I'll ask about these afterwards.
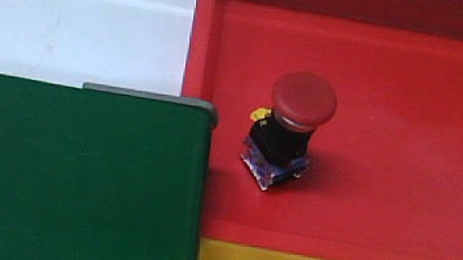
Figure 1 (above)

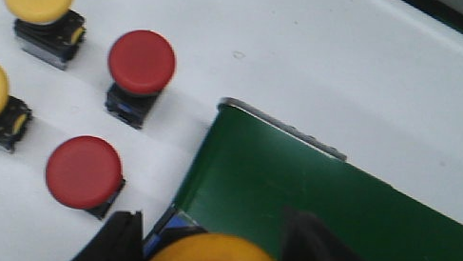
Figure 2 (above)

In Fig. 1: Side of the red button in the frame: right.
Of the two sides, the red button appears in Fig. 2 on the left.
